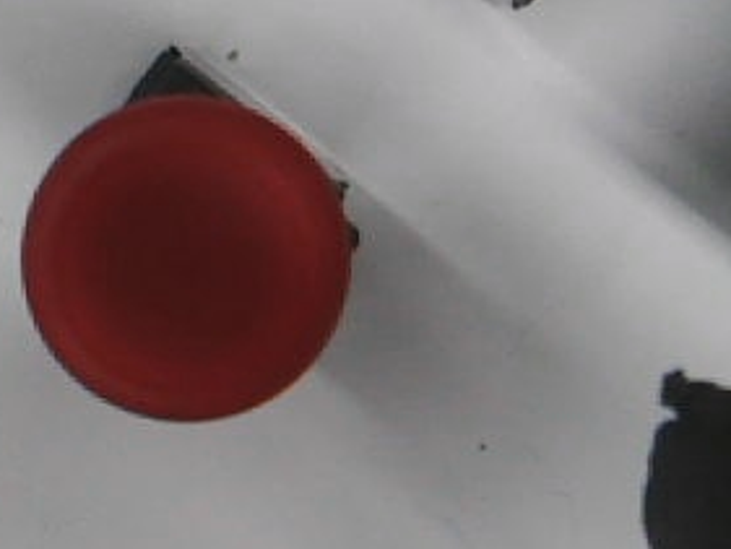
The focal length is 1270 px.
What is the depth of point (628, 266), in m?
0.218
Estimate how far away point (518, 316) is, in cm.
22.0
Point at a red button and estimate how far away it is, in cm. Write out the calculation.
Pixel: (186, 258)
Edge pixels: (43, 187), (332, 332)
Size in pixels = sqrt((332 - 43)^2 + (332 - 187)^2) = 323 px
Physical size: about 3.7 cm
Depth = focal length * physical size / size in pixels = 1270 * 3.7 / 323 = 14.5 cm
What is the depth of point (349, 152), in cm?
21.8
